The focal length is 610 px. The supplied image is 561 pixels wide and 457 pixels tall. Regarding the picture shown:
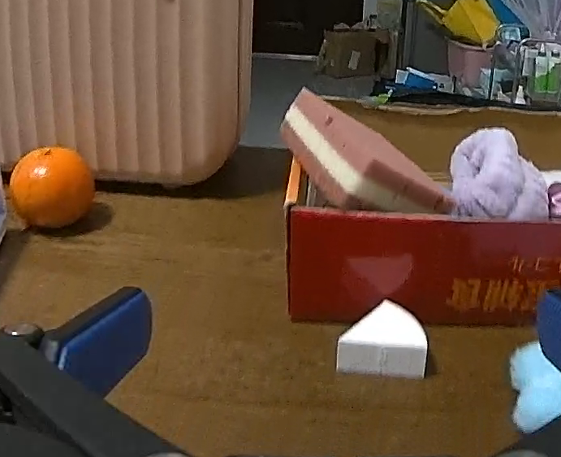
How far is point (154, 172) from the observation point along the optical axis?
0.48 metres

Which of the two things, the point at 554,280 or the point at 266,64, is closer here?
the point at 554,280

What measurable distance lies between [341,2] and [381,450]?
15.485ft

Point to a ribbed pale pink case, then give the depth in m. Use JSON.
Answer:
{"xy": [79, 35], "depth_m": 0.432}

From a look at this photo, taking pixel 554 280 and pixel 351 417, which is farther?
pixel 554 280

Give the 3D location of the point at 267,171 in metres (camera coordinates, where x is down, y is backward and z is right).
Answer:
(-0.050, -0.545, -0.012)

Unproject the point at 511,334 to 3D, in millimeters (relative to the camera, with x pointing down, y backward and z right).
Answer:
(63, -324, 129)

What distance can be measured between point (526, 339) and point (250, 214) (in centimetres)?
22.9

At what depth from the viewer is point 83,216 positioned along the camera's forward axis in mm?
452

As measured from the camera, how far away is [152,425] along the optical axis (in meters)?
0.27

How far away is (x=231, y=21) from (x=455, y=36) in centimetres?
238.3

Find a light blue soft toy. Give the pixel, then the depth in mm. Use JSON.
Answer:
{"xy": [545, 389], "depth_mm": 244}

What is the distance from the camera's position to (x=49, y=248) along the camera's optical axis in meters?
0.41

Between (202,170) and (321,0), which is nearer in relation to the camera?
(202,170)

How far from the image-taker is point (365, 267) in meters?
0.32

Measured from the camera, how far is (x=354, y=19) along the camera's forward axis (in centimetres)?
461.5

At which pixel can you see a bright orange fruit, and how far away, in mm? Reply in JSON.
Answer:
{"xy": [52, 187], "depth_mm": 410}

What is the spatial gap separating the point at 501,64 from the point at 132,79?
6.283ft

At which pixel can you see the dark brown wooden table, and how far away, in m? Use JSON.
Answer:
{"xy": [204, 291], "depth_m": 0.368}

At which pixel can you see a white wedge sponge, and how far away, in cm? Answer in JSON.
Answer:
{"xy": [381, 341], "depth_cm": 29.4}

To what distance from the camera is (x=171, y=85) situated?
1.456ft

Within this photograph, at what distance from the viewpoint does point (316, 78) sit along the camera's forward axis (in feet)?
13.52
